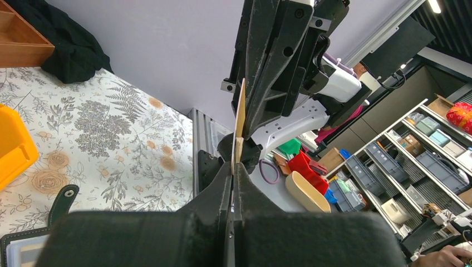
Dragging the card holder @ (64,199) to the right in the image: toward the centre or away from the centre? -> Toward the centre
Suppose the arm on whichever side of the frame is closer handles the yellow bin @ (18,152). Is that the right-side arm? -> No
